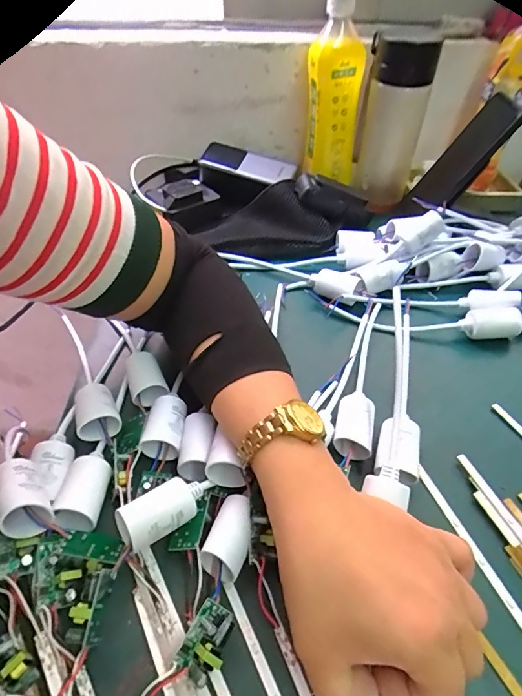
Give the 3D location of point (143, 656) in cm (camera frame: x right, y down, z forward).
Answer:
(-6.5, 17.0, 22.8)

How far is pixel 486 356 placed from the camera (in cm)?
41.8

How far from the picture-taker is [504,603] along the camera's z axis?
0.247 meters

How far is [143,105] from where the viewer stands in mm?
557

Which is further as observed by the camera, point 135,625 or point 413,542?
point 135,625

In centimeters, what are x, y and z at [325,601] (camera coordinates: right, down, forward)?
(3.0, 11.9, 19.6)

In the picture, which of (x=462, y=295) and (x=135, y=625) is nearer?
(x=135, y=625)

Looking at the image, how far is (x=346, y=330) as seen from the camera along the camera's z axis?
0.428 m

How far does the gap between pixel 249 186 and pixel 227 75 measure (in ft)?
0.477

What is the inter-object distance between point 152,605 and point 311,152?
1.851 feet

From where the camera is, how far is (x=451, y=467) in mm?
310

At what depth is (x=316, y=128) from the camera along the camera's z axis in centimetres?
56.0

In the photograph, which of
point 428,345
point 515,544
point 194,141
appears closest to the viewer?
point 515,544

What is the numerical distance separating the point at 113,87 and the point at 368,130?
1.142 ft

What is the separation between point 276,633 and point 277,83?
632mm

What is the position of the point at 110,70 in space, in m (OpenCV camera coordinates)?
(-0.196, -0.361, 0.539)

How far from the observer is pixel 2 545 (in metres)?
0.247

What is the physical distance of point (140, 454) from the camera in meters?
0.302

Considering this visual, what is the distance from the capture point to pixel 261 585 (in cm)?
24.5

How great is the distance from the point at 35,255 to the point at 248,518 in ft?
0.665

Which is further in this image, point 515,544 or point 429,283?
point 429,283

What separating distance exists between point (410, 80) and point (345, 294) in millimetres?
268

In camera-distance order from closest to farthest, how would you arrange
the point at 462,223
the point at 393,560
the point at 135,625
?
the point at 393,560
the point at 135,625
the point at 462,223
